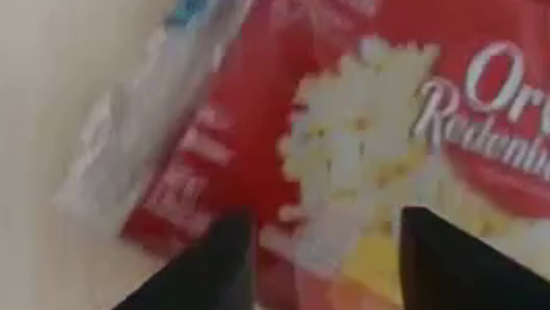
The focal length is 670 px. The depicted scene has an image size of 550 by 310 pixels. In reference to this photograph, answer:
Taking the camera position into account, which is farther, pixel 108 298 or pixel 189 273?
pixel 108 298

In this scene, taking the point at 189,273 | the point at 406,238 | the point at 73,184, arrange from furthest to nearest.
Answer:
the point at 73,184
the point at 406,238
the point at 189,273

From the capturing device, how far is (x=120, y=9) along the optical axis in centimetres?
15.5

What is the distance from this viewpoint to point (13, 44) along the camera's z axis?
0.490 feet

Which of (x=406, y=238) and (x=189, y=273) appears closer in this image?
(x=189, y=273)

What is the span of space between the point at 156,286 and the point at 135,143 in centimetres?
8.5

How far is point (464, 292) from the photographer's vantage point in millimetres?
80

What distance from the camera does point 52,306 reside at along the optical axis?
0.15 m

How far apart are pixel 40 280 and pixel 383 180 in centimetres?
8.3

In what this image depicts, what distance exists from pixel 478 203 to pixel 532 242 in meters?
0.02

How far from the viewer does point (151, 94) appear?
0.16 metres

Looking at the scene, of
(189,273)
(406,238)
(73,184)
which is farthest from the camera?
(73,184)

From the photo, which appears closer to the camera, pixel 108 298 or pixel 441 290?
pixel 441 290

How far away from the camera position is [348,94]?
158mm

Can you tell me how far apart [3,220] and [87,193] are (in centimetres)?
1.9

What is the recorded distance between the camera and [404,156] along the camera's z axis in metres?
0.16

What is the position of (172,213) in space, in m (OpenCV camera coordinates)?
(-0.023, 0.013, 0.150)

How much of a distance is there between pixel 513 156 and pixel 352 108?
4.5 cm

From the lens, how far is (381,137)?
0.16 m

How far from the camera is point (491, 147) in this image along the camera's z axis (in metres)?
0.17

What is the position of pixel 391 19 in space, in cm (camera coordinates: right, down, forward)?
(2.8, -3.3, 15.9)

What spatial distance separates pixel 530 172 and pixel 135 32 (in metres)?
0.10

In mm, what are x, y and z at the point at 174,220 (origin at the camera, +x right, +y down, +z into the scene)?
(-22, 14, 150)
